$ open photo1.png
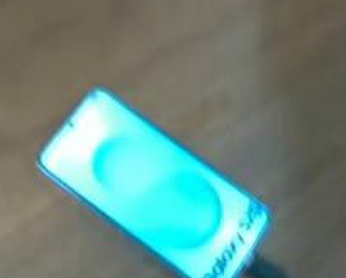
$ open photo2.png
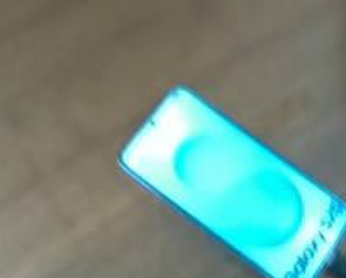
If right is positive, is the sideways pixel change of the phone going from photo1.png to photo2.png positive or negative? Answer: positive
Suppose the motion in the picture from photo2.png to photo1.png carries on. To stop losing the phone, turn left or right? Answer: left
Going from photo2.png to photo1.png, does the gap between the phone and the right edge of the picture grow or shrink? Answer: grow
